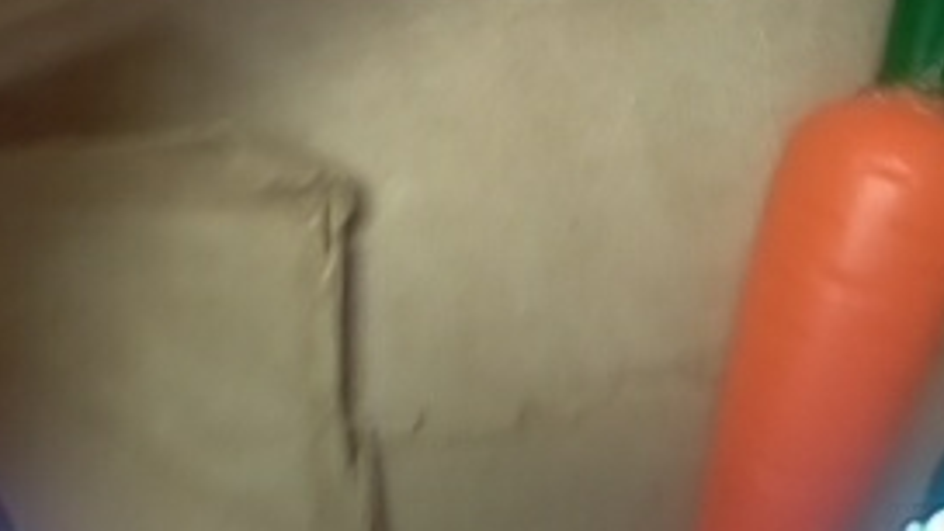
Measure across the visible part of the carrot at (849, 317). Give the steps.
Real span ≈ 2.8 cm
Endpoints: (744, 282), (942, 348)
Apparent span = sqrt((942 - 744)^2 + (348 - 282)^2) = 209 px
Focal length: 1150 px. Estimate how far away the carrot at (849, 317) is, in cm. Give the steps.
Depth = focal length * real span / apparent span = 1150 * 2.8 / 209 = 15.4 cm
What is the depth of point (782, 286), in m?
0.156
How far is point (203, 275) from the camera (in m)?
0.177
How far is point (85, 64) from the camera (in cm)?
17.8
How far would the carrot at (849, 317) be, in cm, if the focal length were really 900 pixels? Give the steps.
Depth = focal length * real span / apparent span = 900 * 2.8 / 209 = 12.1 cm
